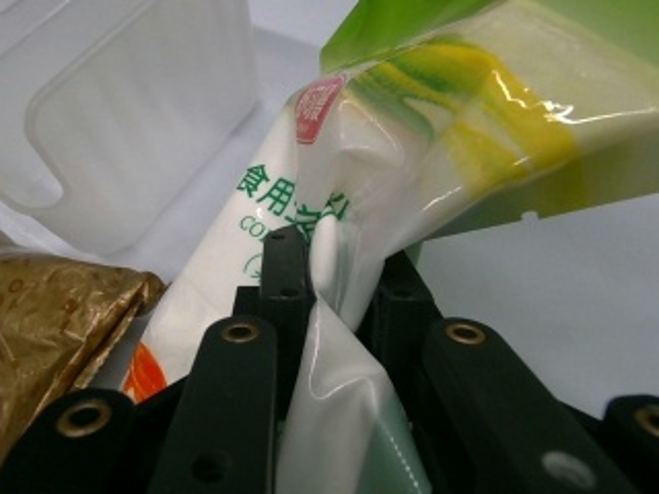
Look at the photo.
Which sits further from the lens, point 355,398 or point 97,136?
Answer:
point 97,136
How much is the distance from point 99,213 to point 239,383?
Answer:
144 mm
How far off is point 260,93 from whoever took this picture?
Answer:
250 mm
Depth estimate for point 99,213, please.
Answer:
175 mm
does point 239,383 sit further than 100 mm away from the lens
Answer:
no
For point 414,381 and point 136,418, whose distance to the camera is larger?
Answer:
point 414,381
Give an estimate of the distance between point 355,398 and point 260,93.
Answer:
214 mm
